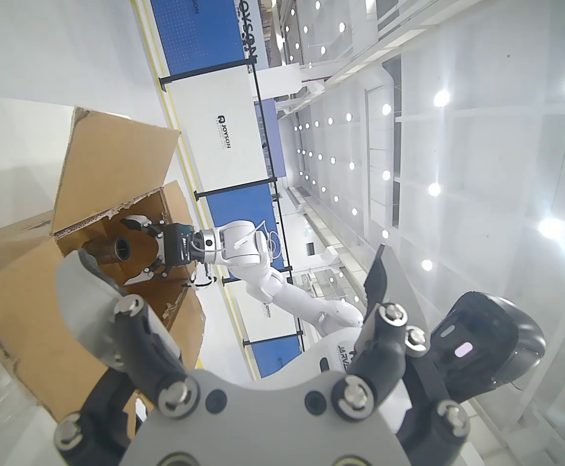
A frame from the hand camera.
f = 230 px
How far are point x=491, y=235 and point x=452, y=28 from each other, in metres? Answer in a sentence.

The distance is about 4.06 m.

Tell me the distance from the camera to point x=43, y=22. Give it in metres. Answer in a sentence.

It's 0.96 m away.

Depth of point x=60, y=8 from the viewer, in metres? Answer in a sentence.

The camera is 1.09 m from point x=60, y=8.

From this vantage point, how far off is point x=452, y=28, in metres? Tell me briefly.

Depth: 4.36 m.

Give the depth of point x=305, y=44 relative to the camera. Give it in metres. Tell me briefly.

Roughly 7.63 m.

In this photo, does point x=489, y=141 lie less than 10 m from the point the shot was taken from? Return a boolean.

True

